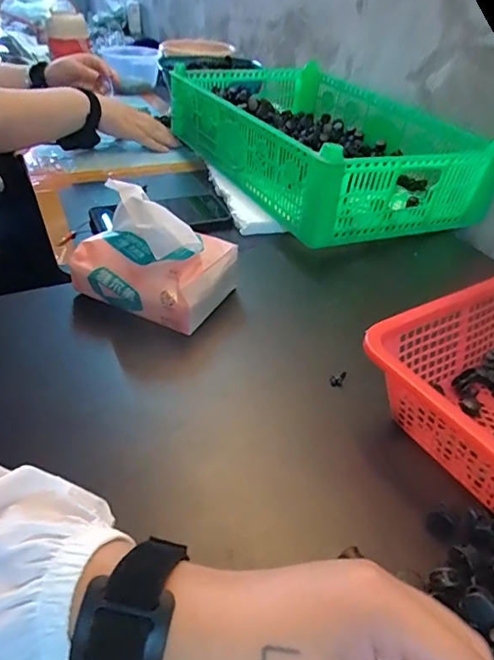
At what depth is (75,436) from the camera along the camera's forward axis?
0.431m

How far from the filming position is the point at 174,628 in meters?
0.190

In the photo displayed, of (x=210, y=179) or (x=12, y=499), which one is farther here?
(x=210, y=179)

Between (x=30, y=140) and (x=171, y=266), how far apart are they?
17.20 inches

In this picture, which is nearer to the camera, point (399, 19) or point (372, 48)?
point (399, 19)

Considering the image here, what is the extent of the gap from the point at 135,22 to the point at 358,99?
1.533 m

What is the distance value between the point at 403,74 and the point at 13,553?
858 millimetres

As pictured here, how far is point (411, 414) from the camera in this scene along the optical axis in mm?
343

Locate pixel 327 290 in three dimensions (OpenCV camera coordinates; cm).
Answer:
(8.7, -4.3, 52.5)

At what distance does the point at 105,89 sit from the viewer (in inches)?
39.39

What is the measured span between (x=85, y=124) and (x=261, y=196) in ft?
1.079

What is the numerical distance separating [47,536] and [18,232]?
32.97 inches

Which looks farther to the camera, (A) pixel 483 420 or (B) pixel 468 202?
(B) pixel 468 202

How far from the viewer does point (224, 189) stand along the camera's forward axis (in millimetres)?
667

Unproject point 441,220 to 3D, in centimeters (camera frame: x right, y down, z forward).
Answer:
(25.5, -14.4, 63.1)

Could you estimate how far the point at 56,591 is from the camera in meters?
0.205

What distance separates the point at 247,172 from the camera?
661mm

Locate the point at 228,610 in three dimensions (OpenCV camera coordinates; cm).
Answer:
(-0.7, 11.1, 19.4)

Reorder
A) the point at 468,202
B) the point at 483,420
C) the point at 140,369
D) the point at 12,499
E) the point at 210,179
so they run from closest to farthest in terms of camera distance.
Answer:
the point at 12,499, the point at 483,420, the point at 140,369, the point at 468,202, the point at 210,179

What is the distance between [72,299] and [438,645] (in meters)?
0.409

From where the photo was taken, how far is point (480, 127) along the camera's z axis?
2.243 ft

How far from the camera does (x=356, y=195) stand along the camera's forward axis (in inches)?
21.36

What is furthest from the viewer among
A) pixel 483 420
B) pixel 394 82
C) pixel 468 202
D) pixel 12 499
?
pixel 394 82
